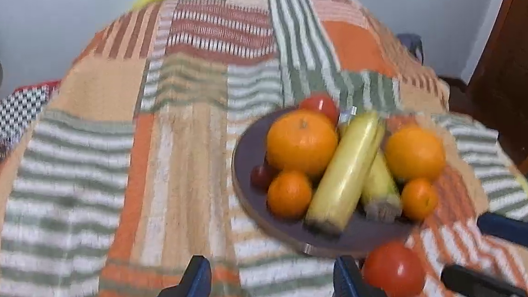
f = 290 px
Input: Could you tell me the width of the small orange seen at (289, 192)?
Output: It's about 3.5 cm across.
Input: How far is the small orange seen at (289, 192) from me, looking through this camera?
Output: 22.3 cm from the camera.
